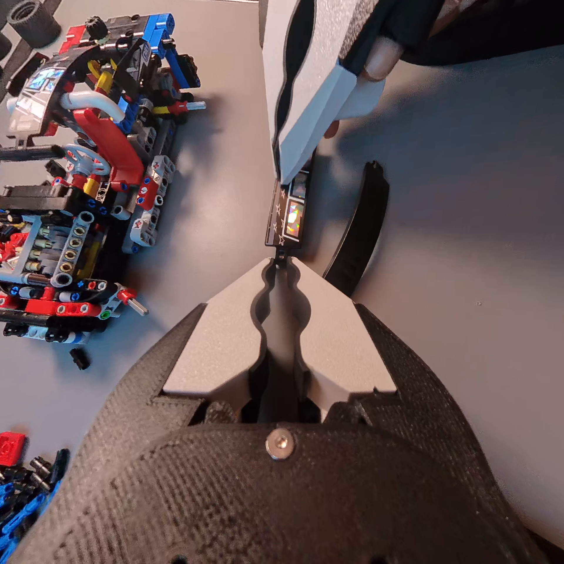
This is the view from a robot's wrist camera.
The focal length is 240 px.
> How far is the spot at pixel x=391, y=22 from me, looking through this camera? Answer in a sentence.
Its depth is about 9.3 centimeters.
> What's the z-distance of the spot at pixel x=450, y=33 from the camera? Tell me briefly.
Roughly 16.5 centimeters.
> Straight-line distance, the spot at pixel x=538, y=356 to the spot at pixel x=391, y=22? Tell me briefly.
Just about 16.7 centimeters.
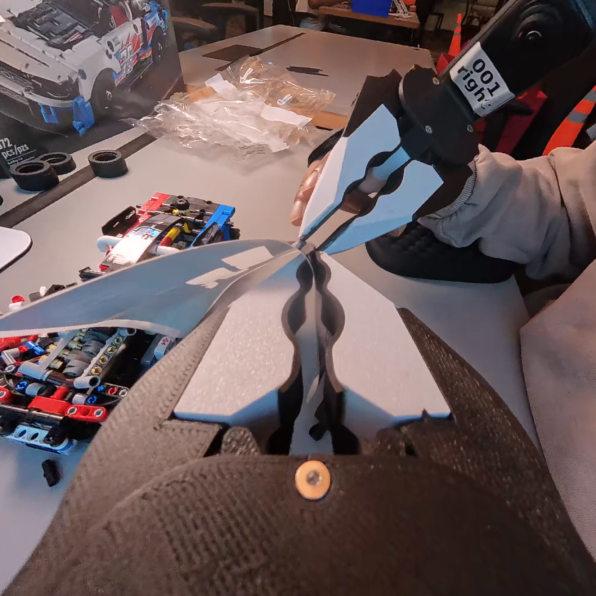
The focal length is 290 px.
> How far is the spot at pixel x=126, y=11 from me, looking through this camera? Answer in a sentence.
Its depth is about 44.8 centimeters.
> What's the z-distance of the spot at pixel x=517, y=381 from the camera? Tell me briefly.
Roughly 25.4 centimeters.
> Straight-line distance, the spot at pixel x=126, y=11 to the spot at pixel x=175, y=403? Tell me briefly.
Just about 65.5 centimeters.
